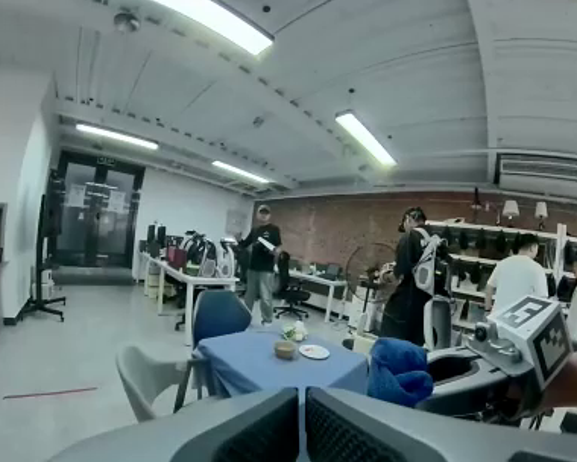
Query: farther from camera: the spot at pixel (x=436, y=184) than the spot at pixel (x=271, y=177)? (Y/N)
Result: N.
Query: camera to the spot at pixel (x=223, y=72) longer than camera to the spot at pixel (x=176, y=140)? (Y/N)
Result: N.
Query: From this vantage point, how far off is the spot at pixel (x=471, y=169)? (in meters) Use a full sentence.
Result: The depth at the spot at pixel (x=471, y=169) is 3.19 m.
